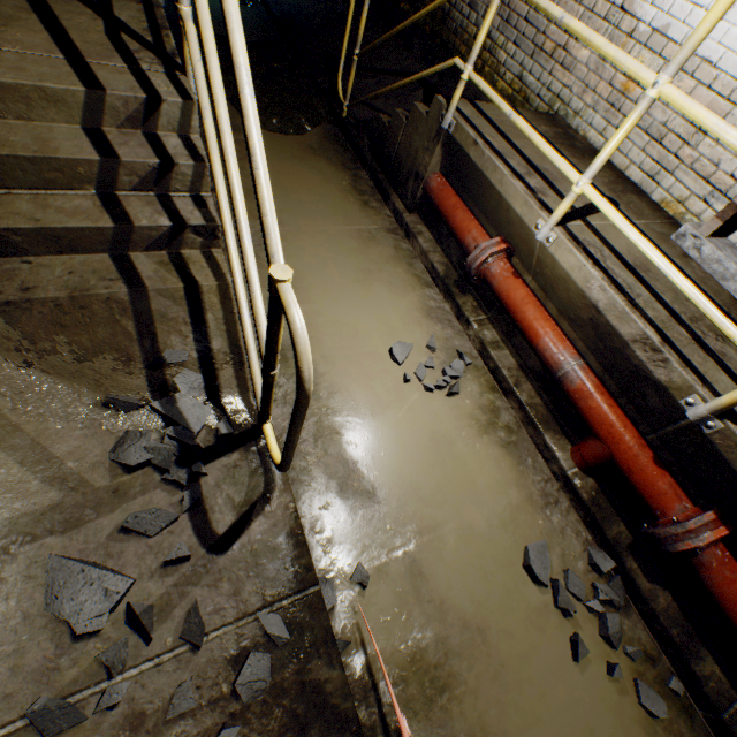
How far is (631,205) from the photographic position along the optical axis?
8.89 feet

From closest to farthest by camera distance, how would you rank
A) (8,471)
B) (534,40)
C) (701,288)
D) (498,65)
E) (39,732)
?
(39,732), (8,471), (701,288), (534,40), (498,65)

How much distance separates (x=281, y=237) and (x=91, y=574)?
2.44 m

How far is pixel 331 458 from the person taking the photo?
6.81 ft

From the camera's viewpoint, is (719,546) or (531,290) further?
(531,290)

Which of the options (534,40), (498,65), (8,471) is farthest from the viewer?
(498,65)

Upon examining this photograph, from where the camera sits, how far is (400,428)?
2.30 m

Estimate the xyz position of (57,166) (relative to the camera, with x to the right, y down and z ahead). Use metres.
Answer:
(-1.39, -0.90, 1.65)

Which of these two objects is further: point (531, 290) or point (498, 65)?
point (498, 65)

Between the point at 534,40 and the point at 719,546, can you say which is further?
the point at 534,40

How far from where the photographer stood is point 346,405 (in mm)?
2285

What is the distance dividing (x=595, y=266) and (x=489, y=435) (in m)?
1.19

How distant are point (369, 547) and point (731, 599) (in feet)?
5.66

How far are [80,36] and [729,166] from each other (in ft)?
13.0

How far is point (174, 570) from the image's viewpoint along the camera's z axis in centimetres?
147

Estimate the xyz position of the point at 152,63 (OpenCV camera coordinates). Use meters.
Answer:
(-1.14, -1.60, 1.94)

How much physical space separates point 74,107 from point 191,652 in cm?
238

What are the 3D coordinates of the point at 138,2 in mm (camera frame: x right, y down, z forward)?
(-1426, -2269, 2287)

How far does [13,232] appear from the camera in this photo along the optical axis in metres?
1.58

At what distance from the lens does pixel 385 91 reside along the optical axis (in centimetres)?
335

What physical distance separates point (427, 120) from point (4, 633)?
12.2 ft

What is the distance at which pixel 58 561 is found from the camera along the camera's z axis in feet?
4.28

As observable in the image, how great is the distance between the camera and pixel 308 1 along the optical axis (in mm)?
5781
